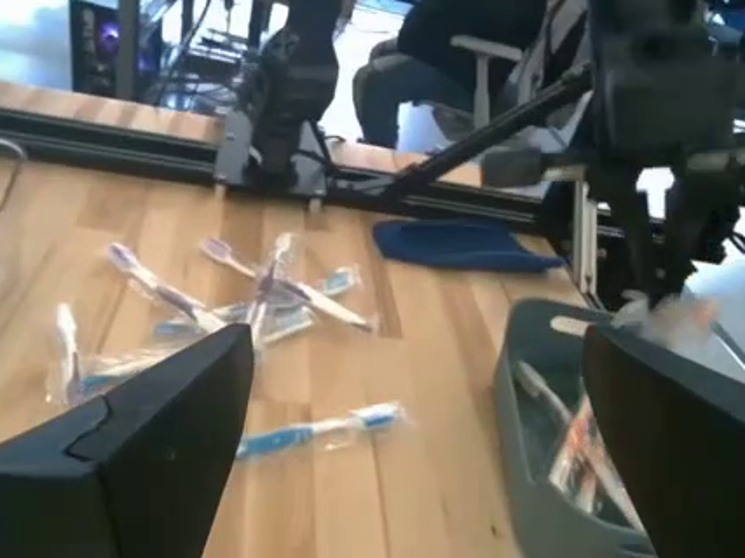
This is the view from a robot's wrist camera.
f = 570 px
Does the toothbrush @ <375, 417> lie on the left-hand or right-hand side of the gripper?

Left

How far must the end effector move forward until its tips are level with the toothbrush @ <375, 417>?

26 cm

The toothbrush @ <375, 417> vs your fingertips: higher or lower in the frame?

Lower

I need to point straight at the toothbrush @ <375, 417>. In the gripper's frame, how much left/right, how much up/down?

Left 1 cm and down 21 cm

